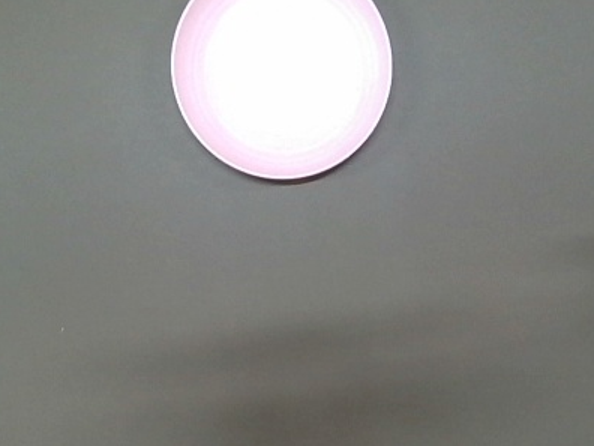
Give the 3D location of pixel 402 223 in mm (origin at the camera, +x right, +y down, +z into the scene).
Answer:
(101, 1, 556)

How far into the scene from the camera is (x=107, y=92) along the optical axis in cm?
55.2

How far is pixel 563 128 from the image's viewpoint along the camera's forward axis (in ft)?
1.807

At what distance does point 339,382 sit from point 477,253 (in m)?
0.184

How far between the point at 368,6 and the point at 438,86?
9.7cm

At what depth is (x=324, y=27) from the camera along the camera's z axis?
0.541 metres

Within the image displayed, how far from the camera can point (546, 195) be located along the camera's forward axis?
554 mm

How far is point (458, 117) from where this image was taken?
1.809 ft

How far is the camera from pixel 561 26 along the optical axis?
1.794ft

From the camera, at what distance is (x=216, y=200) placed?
0.556 metres

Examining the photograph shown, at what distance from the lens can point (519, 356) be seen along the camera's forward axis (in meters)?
0.561

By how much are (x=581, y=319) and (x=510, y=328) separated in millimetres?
71

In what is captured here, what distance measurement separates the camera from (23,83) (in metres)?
0.553

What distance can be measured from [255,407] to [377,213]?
0.736 ft

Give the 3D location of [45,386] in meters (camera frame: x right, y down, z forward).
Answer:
(-0.247, 0.162, 0.567)

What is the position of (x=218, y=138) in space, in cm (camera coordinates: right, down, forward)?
(-7.2, -7.6, 54.1)

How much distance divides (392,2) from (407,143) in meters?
0.129

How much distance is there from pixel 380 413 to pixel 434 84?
0.322 metres
